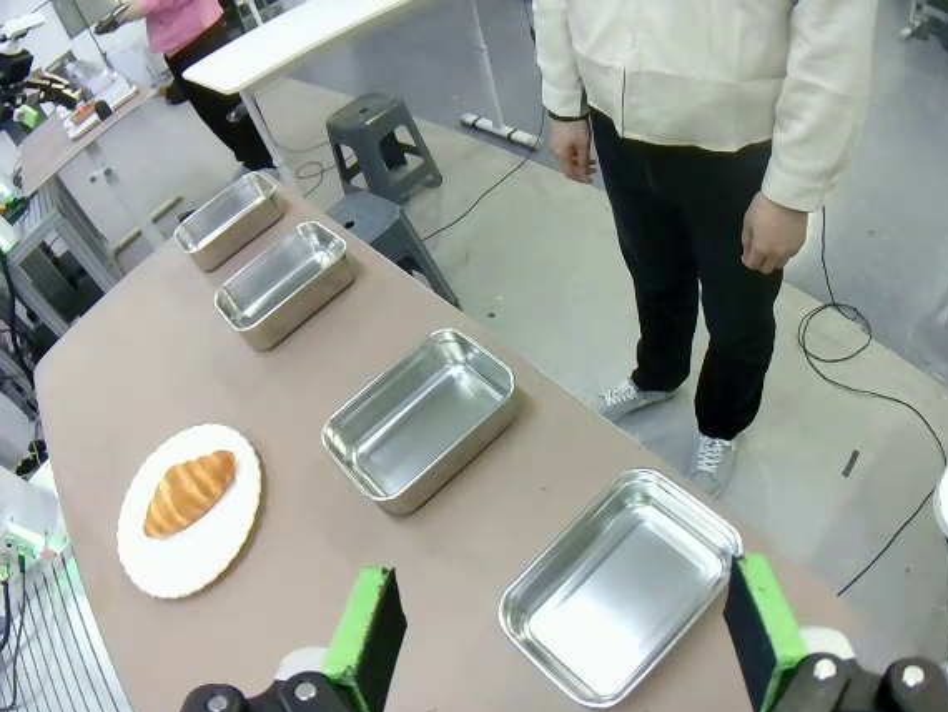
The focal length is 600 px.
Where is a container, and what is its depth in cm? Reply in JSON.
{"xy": [426, 416], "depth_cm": 63.6}
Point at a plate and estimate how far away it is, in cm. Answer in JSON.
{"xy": [175, 566], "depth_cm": 57.6}
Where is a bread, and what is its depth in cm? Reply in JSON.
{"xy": [190, 489], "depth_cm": 59.3}
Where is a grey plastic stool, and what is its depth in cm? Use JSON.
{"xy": [363, 125], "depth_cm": 197.5}
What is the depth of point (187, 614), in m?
0.553
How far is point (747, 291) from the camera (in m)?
1.007
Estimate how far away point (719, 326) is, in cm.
113.3
